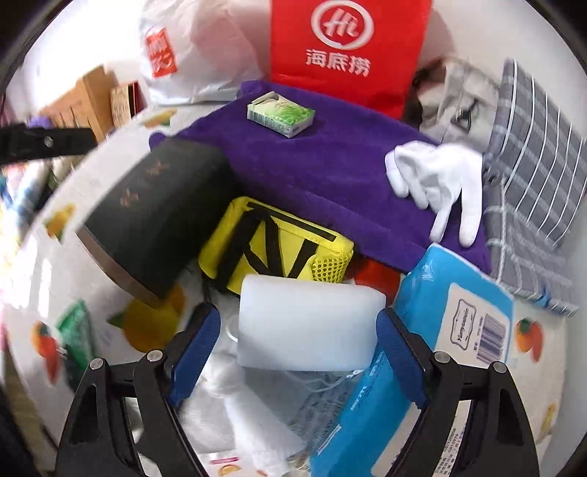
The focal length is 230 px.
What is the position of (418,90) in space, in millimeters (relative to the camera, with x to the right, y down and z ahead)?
(190, -252, 255)

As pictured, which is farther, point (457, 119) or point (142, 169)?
point (457, 119)

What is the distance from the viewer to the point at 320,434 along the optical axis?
0.113 m

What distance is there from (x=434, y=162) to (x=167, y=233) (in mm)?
222

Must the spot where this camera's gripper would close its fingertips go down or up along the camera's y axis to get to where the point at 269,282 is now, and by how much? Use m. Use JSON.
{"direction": "up", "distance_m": 0.019}

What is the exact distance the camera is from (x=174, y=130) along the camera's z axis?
0.896 ft

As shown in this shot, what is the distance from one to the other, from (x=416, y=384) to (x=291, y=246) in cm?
12.2

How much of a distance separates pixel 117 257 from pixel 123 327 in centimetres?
7.8

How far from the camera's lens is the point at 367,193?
0.681 ft

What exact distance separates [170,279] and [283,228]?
95 mm

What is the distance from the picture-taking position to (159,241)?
0.124 m

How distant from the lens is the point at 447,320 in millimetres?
99

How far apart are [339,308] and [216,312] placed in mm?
64

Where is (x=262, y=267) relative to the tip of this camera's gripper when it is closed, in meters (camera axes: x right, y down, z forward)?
(-0.026, -0.024, 0.027)

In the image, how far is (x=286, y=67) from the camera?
0.278 meters

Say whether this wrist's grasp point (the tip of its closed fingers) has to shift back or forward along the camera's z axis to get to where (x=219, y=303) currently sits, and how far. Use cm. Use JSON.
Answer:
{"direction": "forward", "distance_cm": 2.8}

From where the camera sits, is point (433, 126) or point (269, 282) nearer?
point (269, 282)

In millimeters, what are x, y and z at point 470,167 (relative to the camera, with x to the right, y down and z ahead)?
(149, -70, 144)

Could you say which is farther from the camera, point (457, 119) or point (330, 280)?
point (457, 119)

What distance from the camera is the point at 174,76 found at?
24.5 centimetres

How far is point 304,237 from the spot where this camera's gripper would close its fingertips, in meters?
0.057

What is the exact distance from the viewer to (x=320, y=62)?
0.823ft

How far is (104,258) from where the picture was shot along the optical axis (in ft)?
0.329

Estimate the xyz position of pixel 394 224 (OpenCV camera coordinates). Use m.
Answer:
(0.088, -0.023, 0.193)

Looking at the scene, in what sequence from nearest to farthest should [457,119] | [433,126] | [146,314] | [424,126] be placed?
[146,314] < [457,119] < [433,126] < [424,126]

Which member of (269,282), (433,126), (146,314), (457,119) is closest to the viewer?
(269,282)

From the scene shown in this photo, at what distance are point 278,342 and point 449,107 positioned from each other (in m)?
0.377
